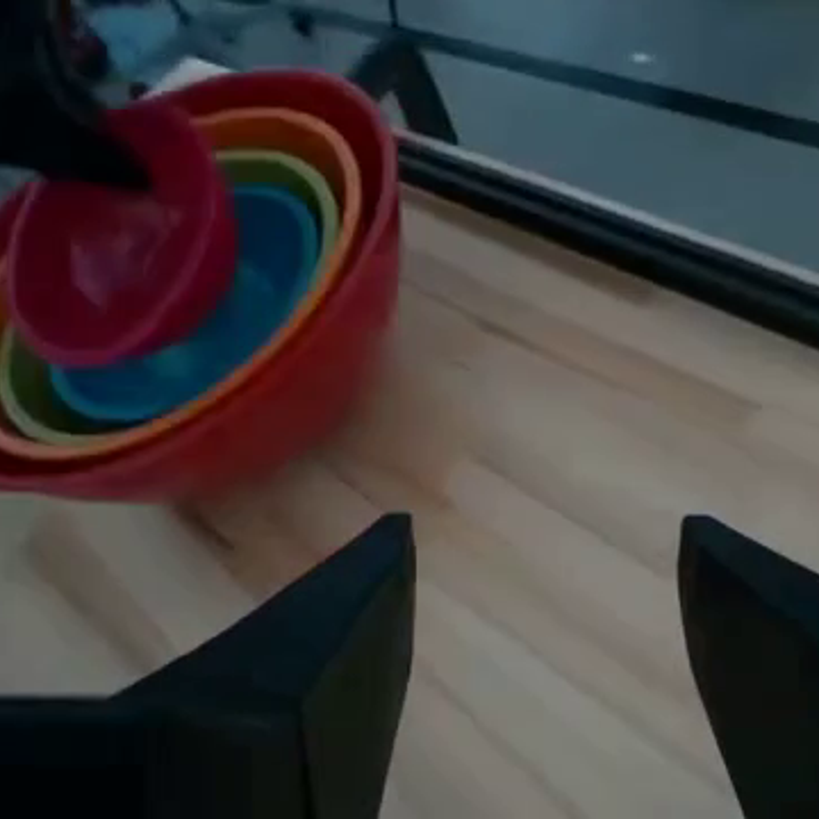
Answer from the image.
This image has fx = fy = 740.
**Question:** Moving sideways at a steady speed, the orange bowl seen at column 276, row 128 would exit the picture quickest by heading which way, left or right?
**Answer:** left

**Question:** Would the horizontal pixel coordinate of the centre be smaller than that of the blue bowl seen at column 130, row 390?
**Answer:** no

